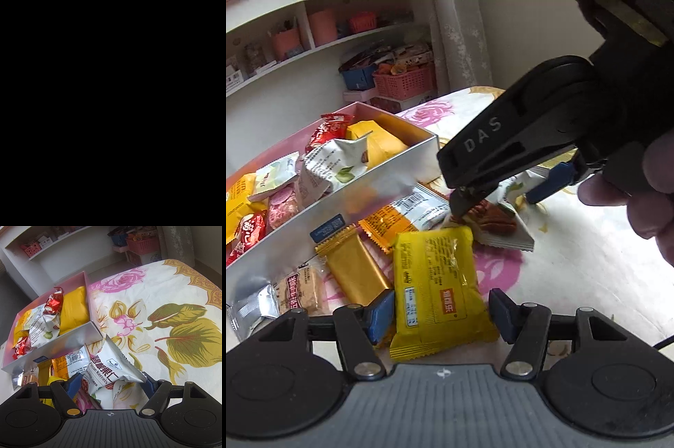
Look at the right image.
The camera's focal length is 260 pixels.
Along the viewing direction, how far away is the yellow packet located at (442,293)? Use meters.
0.141 m.

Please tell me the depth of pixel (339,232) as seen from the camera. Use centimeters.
20.5 cm.

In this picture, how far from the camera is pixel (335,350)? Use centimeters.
14.7 cm.

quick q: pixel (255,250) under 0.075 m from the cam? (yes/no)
No.

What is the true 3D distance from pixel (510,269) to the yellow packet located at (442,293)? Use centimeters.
6.2 cm.

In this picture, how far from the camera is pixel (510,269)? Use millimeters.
180 mm.

